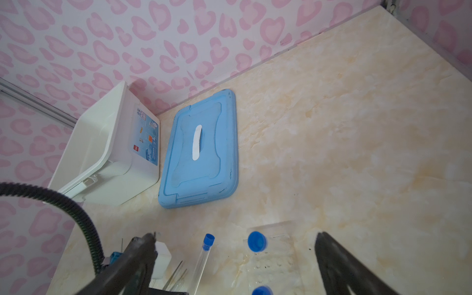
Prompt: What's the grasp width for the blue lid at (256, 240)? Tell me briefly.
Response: It's about 18 mm across.

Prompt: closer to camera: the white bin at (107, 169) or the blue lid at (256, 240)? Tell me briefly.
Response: The blue lid is the nearer one.

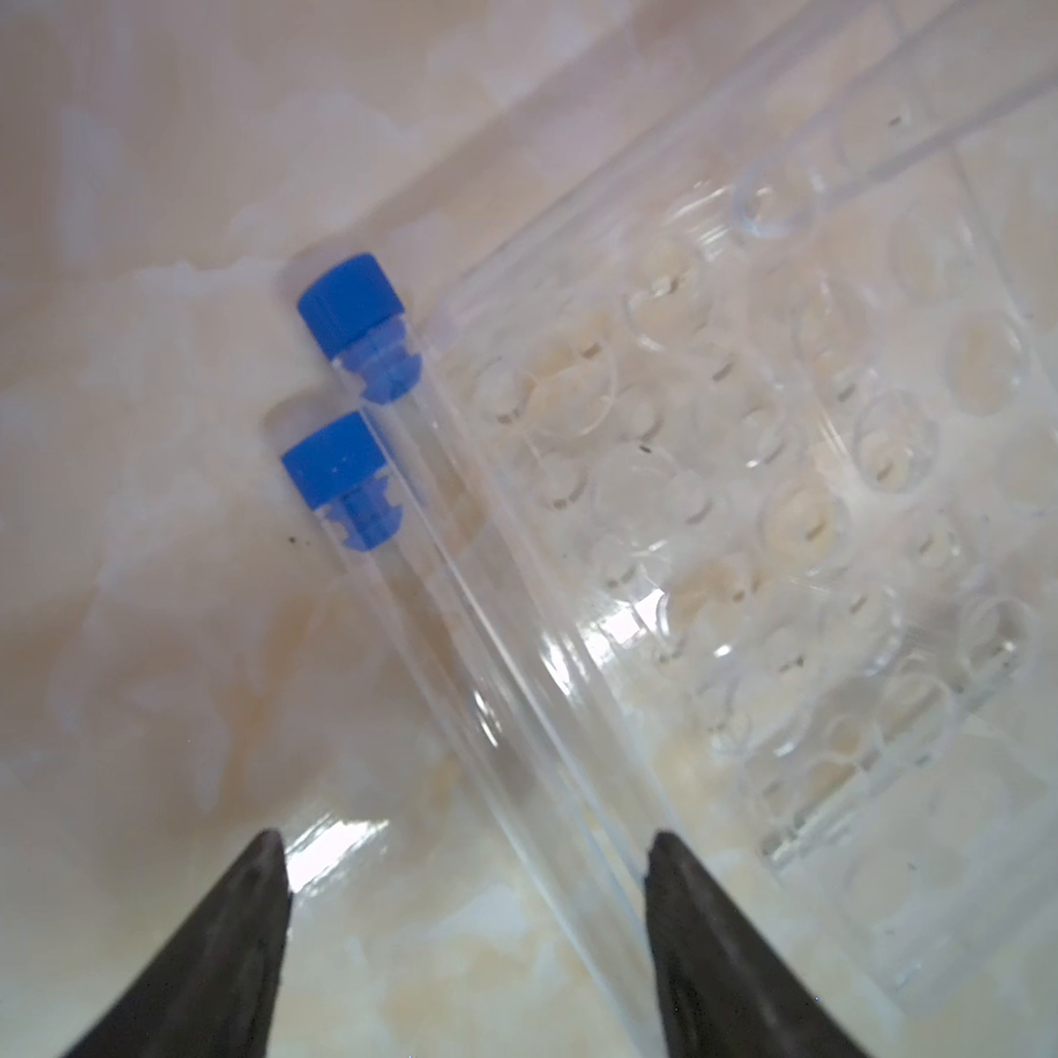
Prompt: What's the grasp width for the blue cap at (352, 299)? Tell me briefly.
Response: It's about 16 mm across.

